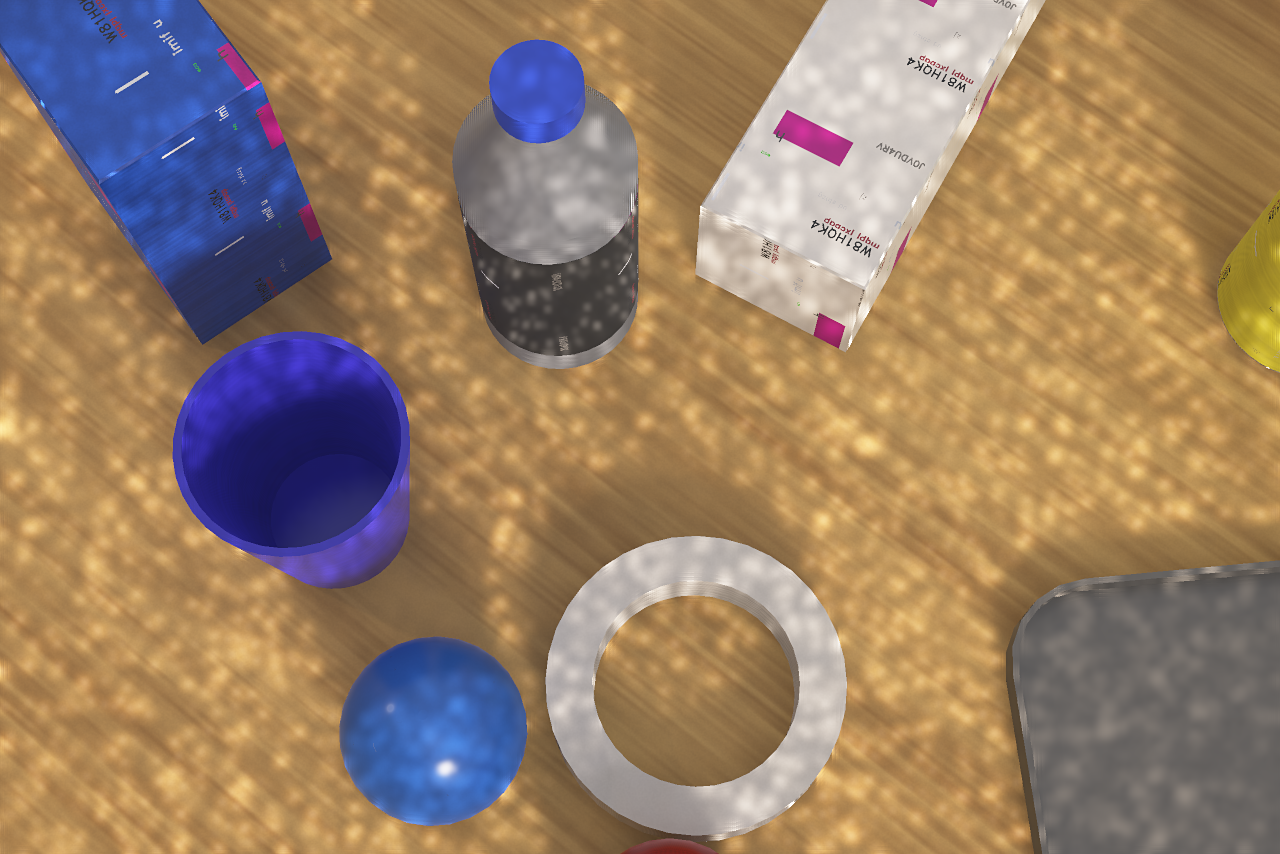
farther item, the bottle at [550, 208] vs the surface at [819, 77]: The surface at [819, 77]
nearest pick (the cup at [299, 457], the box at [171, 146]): The box
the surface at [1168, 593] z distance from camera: 684 mm
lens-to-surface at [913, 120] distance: 678 mm
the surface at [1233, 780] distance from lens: 661 mm
